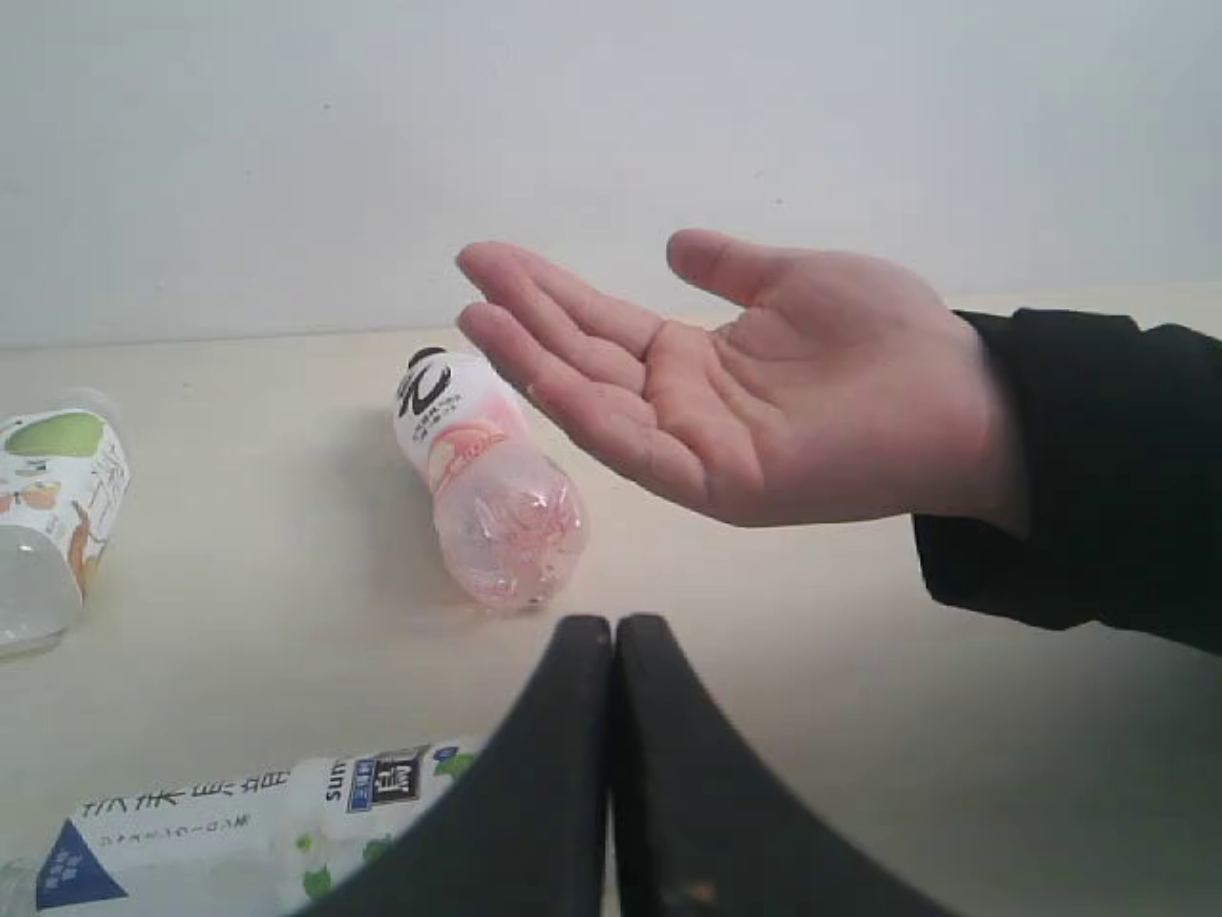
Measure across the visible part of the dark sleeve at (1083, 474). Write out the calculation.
Actual size: about 8.4 cm
Endpoints: (1060, 629), (1108, 315)
Apparent size = sqrt((1108 - 1060)^2 + (629 - 315)^2) = 318 px
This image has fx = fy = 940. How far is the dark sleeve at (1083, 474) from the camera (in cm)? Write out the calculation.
Depth = focal length * actual size / apparent size = 940 * 8.4 / 318 = 24.8 cm
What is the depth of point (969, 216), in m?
0.661
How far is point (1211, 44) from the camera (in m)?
0.595
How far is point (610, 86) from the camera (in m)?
0.619
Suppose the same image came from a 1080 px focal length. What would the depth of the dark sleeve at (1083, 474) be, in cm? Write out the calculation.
Depth = focal length * actual size / apparent size = 1080 * 8.4 / 318 = 28.5 cm
